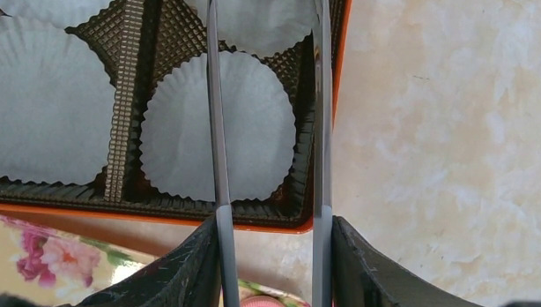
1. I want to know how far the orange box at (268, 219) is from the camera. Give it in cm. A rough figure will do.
I'd say 21 centimetres.
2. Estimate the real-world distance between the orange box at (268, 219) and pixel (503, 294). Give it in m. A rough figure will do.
It comes to 0.22 metres.
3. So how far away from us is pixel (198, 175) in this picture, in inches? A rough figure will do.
Its depth is about 9 inches.
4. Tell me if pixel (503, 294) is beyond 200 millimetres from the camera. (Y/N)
Y.
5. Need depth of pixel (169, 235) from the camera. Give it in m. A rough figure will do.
Maybe 0.25 metres.
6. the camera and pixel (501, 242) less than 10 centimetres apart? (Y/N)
N.
